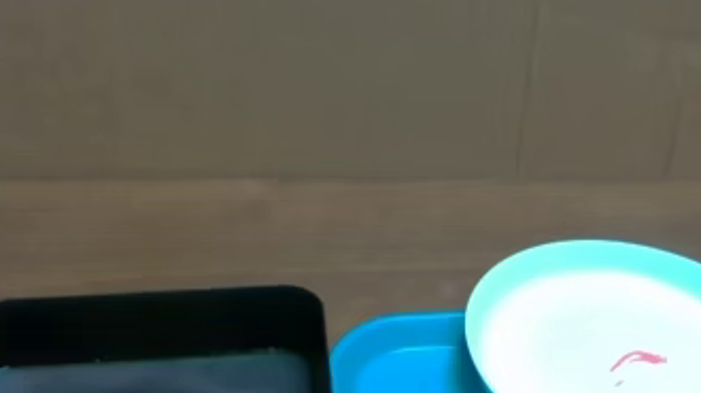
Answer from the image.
What's the distance to point column 500, row 326 from the camera position? Report lengths in cm. Answer in JSON. -> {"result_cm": 37.7}
Give me the depth of point column 243, row 47. Report lengths in cm. Answer in JSON. -> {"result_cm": 58.5}
how far is point column 472, row 113 from point column 353, row 302 in real life
Report lengths in cm. Answer in JSON. -> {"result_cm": 24.0}
